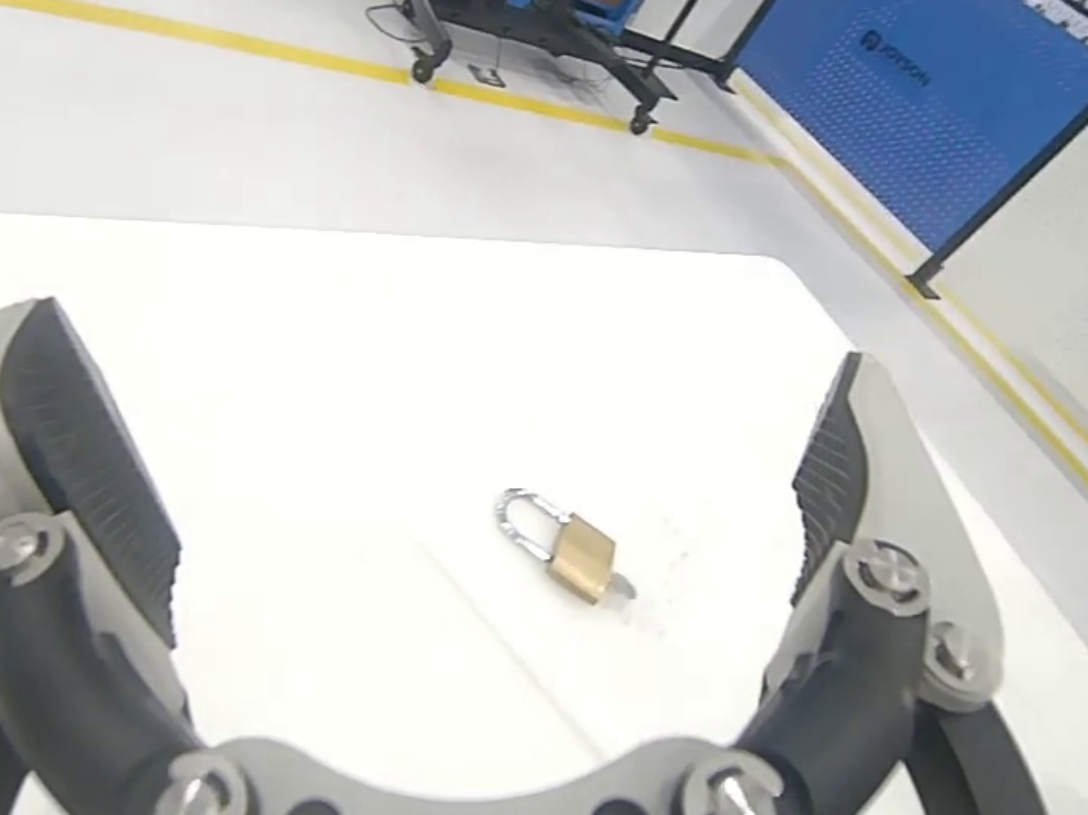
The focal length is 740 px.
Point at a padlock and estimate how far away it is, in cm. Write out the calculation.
Location: (578, 563)
Endpoints: (499, 496), (633, 596)
Apparent span = sqrt((633 - 499)**2 + (596 - 496)**2) = 167 px
Real span ~ 9.8 cm
Distance = focal length * real span / apparent span = 740 * 9.8 / 167 = 43.4 cm
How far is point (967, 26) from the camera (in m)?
2.864
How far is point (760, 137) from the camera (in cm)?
346.5
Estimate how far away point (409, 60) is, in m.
2.413
